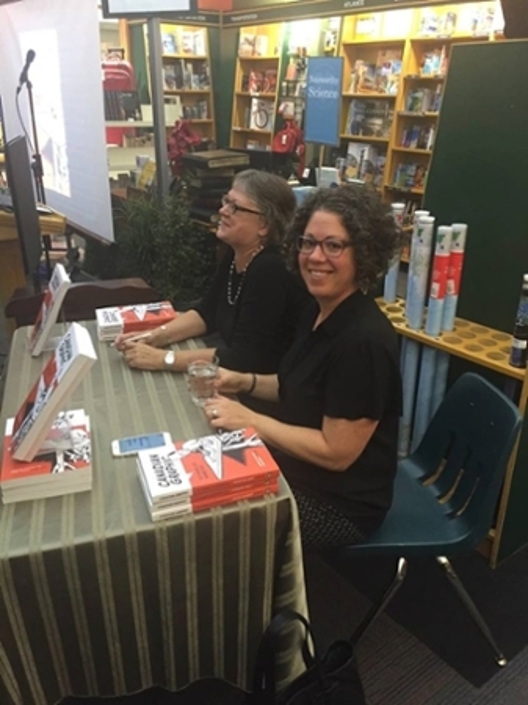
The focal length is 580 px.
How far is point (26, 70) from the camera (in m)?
3.691
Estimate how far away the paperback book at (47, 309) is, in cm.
162.8
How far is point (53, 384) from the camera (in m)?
1.110
